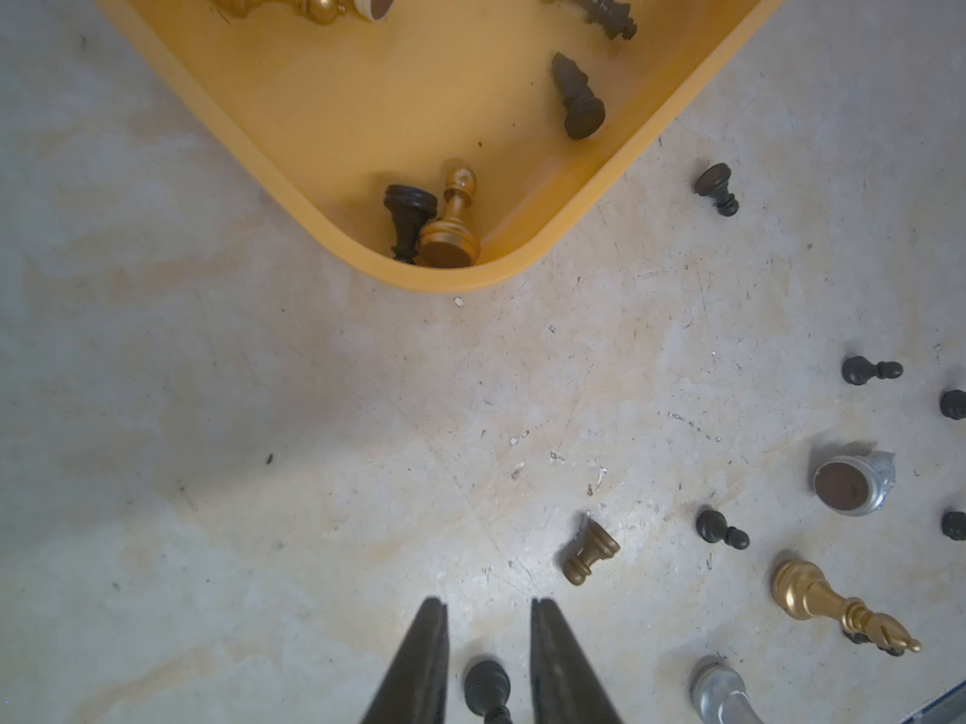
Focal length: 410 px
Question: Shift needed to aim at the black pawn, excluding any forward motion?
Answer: 6 millimetres to the right, 105 millimetres down.

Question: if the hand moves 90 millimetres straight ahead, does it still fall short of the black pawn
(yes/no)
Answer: No.

